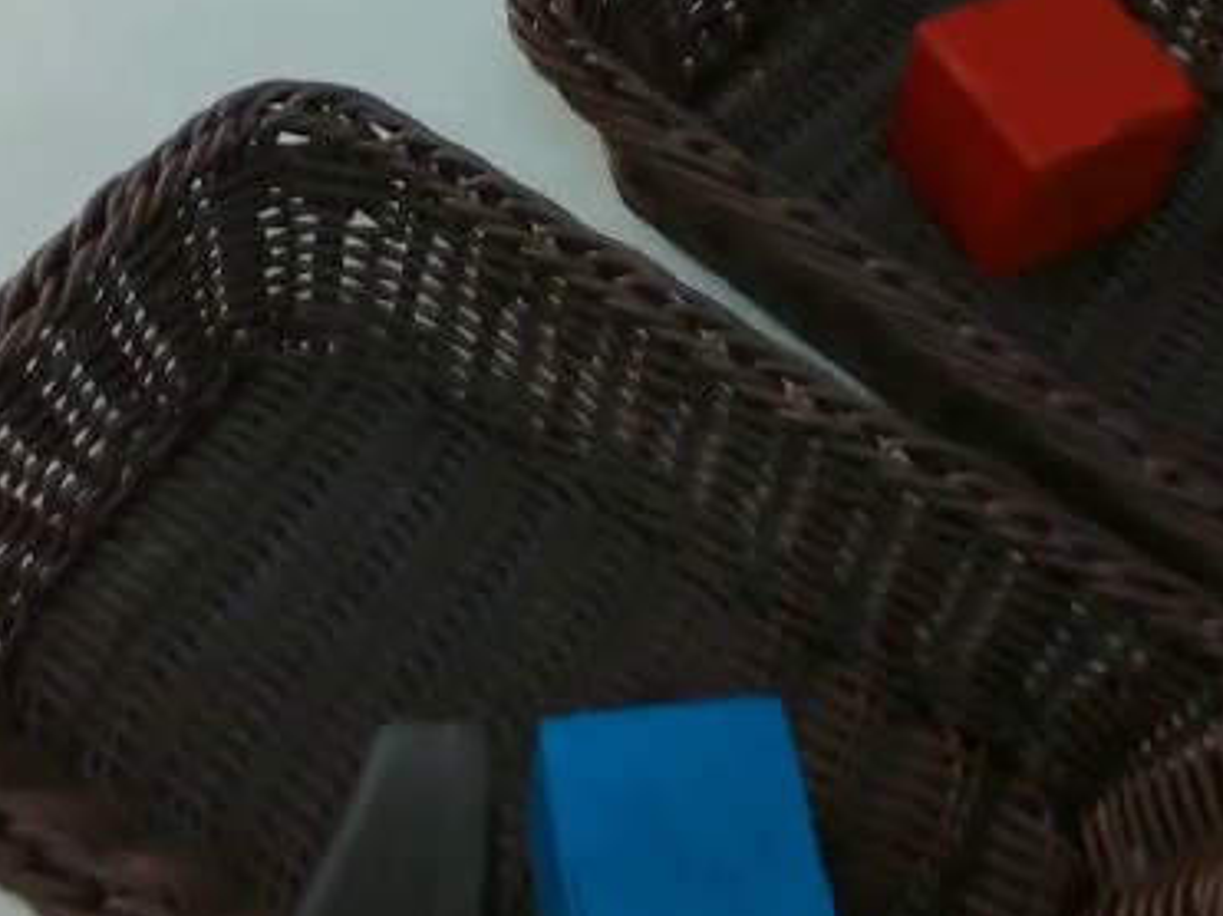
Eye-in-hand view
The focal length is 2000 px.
Width-wise, the red cube seen at (1040,113) comes in at 6.7 cm.
Of the red cube seen at (1040,113) and the blue cube seen at (677,868), the one with the larger depth is the red cube.
